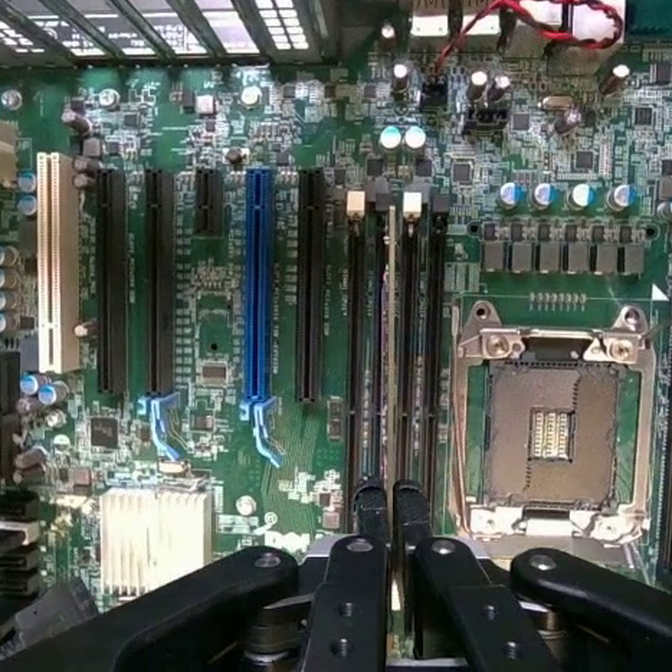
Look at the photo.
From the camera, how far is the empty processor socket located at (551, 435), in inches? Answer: It's roughly 8.7 in from the lens.
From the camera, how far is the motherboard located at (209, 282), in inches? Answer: It's roughly 9.1 in from the lens.
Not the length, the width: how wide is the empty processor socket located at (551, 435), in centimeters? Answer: I'd put it at 5.0 cm.
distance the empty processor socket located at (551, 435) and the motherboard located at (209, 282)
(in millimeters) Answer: Just about 149 mm.
